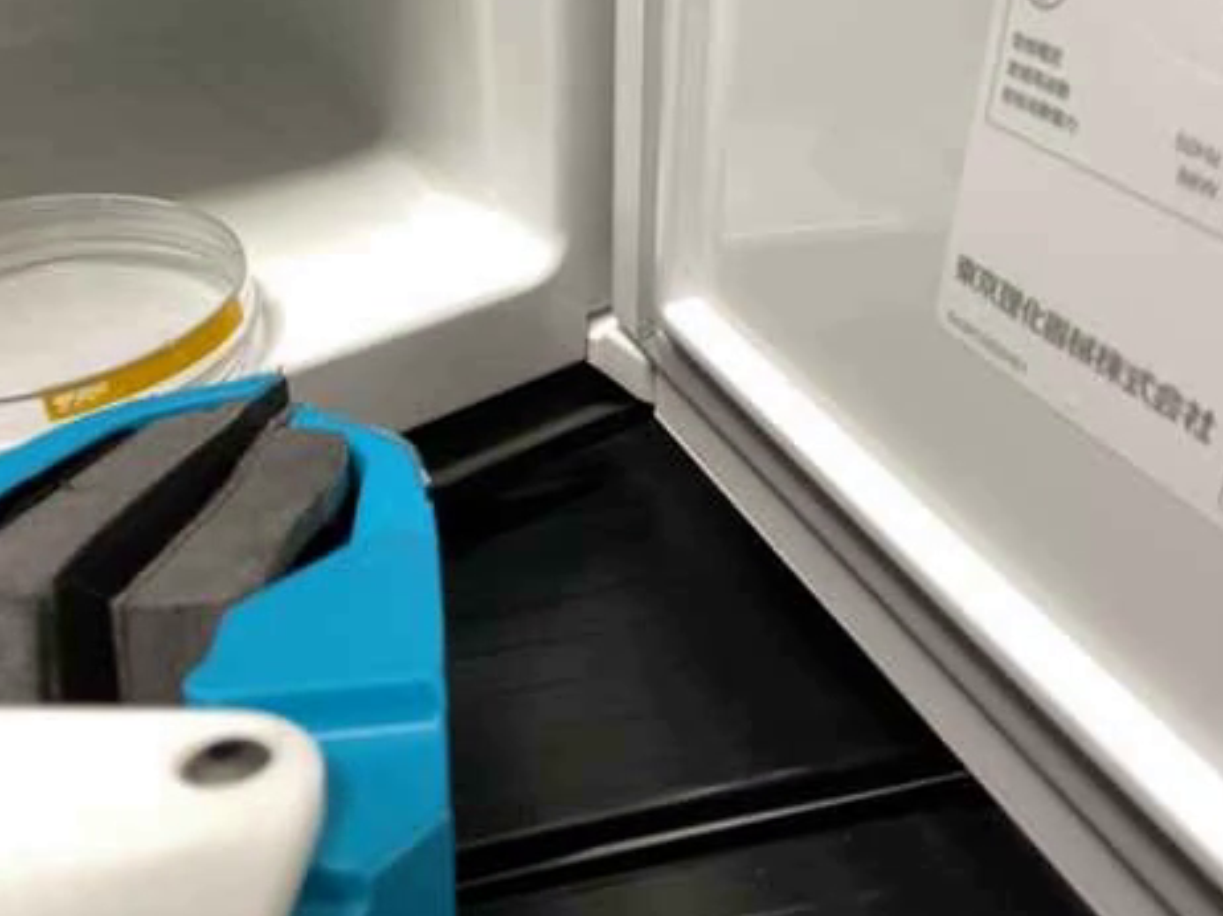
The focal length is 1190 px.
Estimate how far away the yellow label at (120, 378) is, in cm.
26.7
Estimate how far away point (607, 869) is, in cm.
27.9
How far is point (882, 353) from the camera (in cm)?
24.5
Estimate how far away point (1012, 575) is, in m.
0.224
